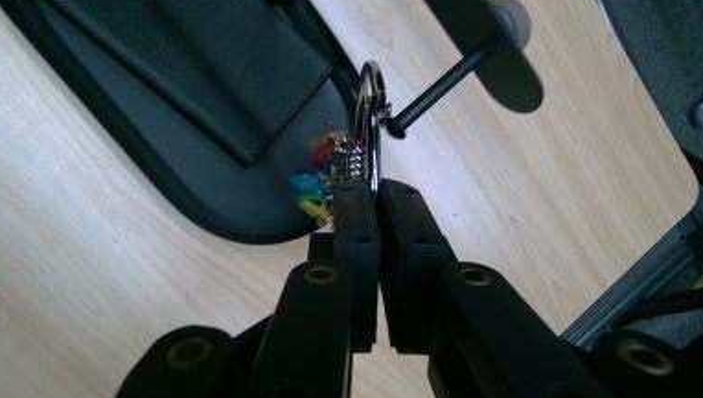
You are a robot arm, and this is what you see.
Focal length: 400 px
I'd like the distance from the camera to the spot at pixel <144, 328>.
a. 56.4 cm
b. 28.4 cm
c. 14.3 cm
b.
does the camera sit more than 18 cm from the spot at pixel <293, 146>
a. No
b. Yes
b.
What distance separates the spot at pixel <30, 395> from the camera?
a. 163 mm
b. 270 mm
b.
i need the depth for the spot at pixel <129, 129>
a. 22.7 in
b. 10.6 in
b.
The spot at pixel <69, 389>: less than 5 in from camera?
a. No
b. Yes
a.
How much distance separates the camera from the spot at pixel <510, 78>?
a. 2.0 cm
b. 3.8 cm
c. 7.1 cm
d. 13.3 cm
d.
